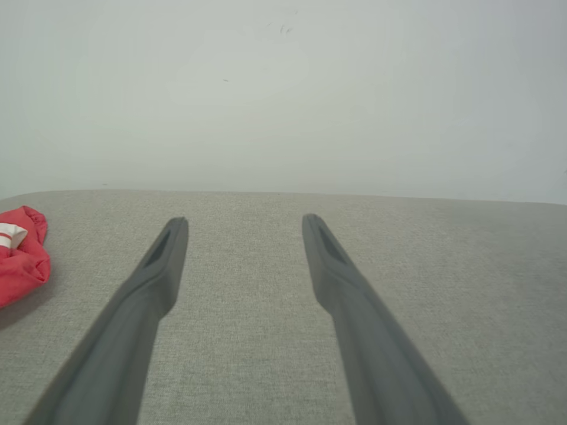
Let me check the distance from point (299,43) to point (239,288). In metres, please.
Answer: About 0.466 metres
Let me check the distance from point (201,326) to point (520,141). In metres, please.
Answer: About 0.792 metres
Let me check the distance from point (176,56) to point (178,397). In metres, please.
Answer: About 0.539 metres
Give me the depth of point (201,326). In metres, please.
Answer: About 0.235 metres
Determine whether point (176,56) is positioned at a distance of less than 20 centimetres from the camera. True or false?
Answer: False
